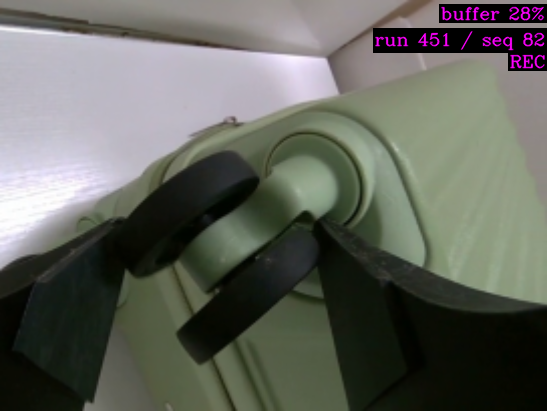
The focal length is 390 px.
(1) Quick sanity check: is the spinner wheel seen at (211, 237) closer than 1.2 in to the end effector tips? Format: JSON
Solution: {"answer": false}
